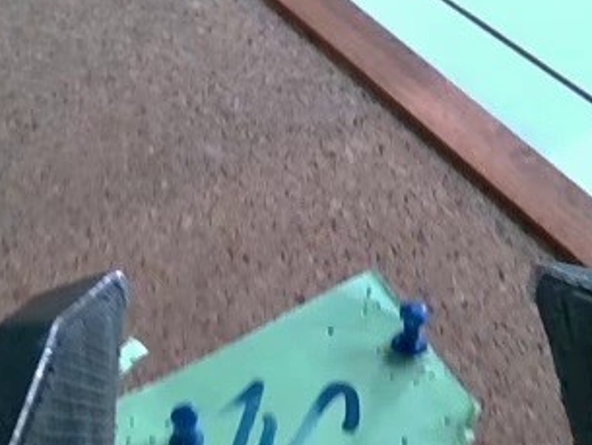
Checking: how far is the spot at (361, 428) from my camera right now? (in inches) 6.4 in.
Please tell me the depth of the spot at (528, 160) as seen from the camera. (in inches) 8.1 in.
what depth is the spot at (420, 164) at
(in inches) 8.1 in.
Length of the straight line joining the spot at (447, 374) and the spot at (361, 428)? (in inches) 0.9 in.
